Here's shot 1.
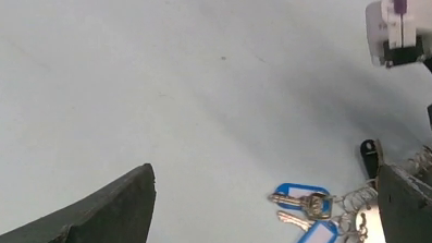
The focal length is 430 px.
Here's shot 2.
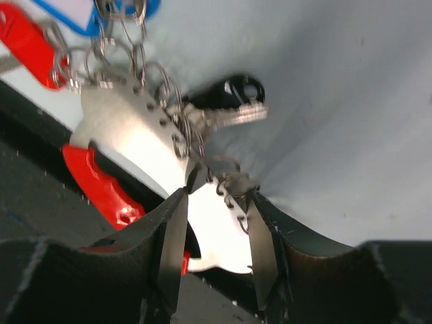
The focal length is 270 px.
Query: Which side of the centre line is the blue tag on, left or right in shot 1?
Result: right
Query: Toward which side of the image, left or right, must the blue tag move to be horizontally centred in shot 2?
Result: right
